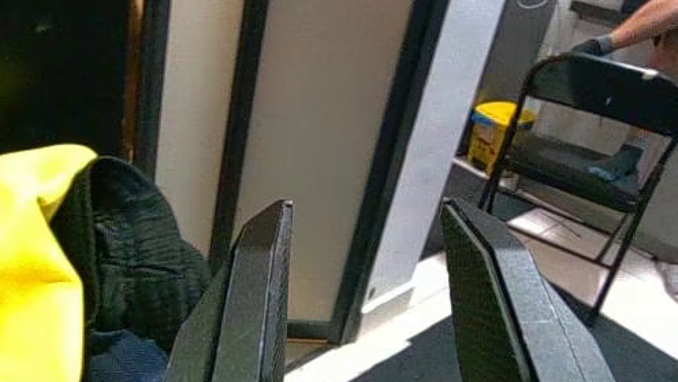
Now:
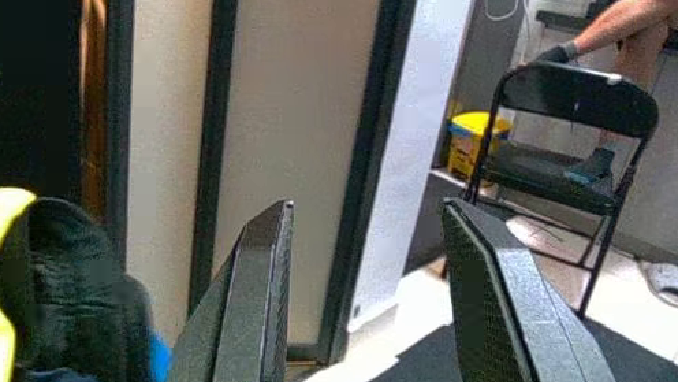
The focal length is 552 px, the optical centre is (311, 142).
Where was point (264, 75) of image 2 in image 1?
[295, 50]
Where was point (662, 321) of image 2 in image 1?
[677, 323]
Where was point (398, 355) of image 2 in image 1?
[410, 338]
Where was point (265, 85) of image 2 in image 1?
[296, 60]
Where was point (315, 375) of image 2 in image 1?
[326, 354]
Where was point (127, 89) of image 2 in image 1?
[160, 56]
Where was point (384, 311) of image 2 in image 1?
[399, 294]
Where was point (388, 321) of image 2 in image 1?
[403, 304]
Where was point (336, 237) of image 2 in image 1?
[357, 218]
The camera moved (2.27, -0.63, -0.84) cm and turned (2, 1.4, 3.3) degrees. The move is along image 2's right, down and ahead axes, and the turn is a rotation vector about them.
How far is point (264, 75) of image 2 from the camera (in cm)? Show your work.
Match in image 1: (295, 50)
Lens distortion: small
Corrected for the turn = (295, 50) rotated by (-2, -1.4, -3.3) degrees = (277, 71)
Shift in x = 277 − 264 = 13 px
Pixels from centre = 277 − 311 = -34 px
Depth = (focal length × move right − pixels from centre × move ahead) / shift = (552 × 2.27 − (-34) × (-0.84)) / 13 = (1253.04 − 28.56) / 13 = 1224.48 / 13 = 94.2 cm
